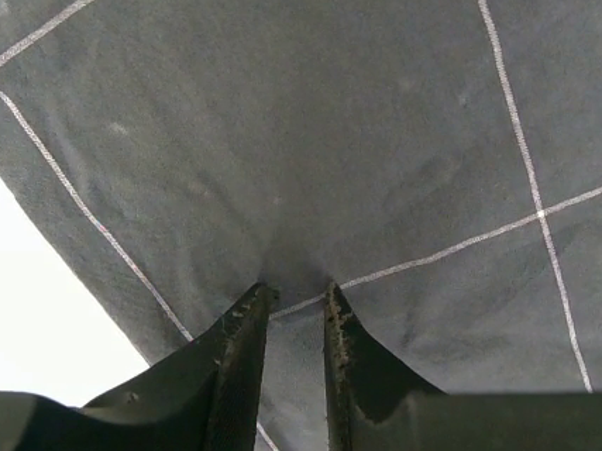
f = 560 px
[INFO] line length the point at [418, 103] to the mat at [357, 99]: 1.4 centimeters
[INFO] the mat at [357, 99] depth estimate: 12.2 centimeters
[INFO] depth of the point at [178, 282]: 14.2 centimeters
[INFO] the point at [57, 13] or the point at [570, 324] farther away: the point at [570, 324]
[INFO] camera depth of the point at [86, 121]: 12.1 centimeters
